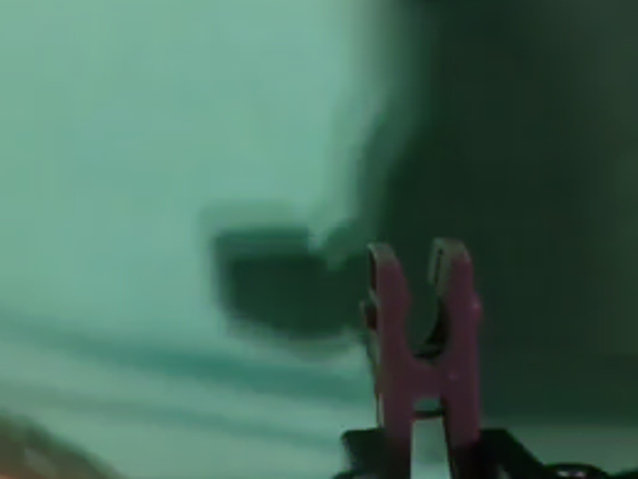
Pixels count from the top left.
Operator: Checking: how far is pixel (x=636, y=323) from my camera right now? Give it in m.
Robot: 0.302 m
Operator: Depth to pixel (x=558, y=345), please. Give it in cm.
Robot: 30.3 cm
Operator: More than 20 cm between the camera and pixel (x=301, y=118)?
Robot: yes
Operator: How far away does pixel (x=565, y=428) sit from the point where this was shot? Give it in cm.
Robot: 31.4 cm
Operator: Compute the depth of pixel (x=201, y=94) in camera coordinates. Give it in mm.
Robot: 271 mm
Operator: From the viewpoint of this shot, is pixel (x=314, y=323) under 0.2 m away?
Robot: no
